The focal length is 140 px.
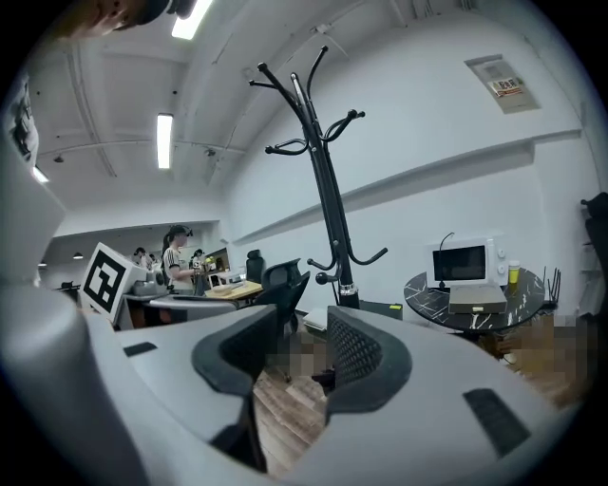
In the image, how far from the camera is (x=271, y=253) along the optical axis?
2427mm

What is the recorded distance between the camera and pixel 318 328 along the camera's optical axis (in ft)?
4.278

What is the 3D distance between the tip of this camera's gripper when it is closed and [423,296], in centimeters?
81.7

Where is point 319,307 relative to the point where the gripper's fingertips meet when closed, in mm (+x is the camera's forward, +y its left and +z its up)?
(1617, -215, -829)

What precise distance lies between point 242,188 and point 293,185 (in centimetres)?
155.1

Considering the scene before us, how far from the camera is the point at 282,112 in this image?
5.529 feet

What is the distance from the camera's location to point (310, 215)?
1721 mm

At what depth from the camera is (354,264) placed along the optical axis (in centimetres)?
135.0

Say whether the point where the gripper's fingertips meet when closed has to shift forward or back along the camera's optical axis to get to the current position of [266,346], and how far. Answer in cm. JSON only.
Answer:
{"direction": "back", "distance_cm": 2.7}

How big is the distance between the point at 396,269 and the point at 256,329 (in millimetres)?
1298

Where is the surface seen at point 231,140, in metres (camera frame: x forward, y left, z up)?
(2.116, 1.288, 1.744)

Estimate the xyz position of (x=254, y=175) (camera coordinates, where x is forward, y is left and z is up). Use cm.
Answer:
(235.7, 87.6, 112.6)

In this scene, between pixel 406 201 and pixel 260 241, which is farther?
pixel 260 241

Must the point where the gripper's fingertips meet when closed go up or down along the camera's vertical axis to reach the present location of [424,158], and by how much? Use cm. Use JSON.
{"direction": "up", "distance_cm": 61.4}

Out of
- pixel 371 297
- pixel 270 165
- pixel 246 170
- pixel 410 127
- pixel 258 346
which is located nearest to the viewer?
pixel 258 346

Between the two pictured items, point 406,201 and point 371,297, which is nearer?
point 406,201

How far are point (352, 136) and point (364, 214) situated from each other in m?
0.720

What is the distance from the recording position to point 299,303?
2.013 metres

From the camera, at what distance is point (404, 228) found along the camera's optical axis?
1014 millimetres

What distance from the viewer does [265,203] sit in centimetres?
218.4

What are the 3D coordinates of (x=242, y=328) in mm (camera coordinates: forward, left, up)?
(61, 30, -45)

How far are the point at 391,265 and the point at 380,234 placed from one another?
279 mm

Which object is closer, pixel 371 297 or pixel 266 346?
pixel 266 346

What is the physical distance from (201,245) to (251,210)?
2799mm

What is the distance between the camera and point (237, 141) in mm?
2187

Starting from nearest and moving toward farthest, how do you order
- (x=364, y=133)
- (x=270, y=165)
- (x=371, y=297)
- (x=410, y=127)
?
(x=410, y=127)
(x=364, y=133)
(x=371, y=297)
(x=270, y=165)

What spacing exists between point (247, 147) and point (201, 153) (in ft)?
3.034
